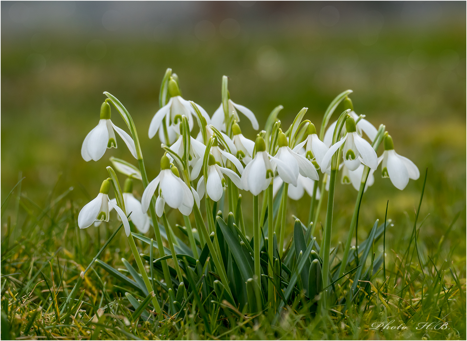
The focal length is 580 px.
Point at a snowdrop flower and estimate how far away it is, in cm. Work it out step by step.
Location: (173, 114)
Endpoints: (152, 138), (185, 100)
Size in pixels = √((185 − 152)² + (138 − 100)²) = 50 px
True size ≈ 2.9 cm
Distance from the camera = focal length × true size / size in pixels = 580 × 2.9 / 50 = 33.6 cm
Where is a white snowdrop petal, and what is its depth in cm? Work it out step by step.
Location: (98, 140)
Endpoints: (93, 160), (103, 119)
Size in pixels = √((103 − 93)² + (160 − 119)²) = 42 px
True size ≈ 2.1 cm
Distance from the camera = focal length × true size / size in pixels = 580 × 2.1 / 42 = 29.0 cm
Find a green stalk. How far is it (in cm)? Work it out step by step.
Location: (358, 203)
Endpoints: (338, 281), (382, 124)
Size in pixels = √((382 − 338)² + (281 − 124)²) = 163 px
True size ≈ 9.5 cm
Distance from the camera = focal length × true size / size in pixels = 580 × 9.5 / 163 = 33.8 cm
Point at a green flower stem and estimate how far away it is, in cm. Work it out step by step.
Location: (144, 181)
Endpoints: (106, 91), (171, 286)
Size in pixels = √((171 − 106)² + (286 − 91)²) = 206 px
True size ≈ 11.0 cm
Distance from the camera = focal length × true size / size in pixels = 580 × 11.0 / 206 = 31.0 cm
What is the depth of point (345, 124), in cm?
30.0
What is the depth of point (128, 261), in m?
0.42
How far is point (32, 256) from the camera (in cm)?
40.2
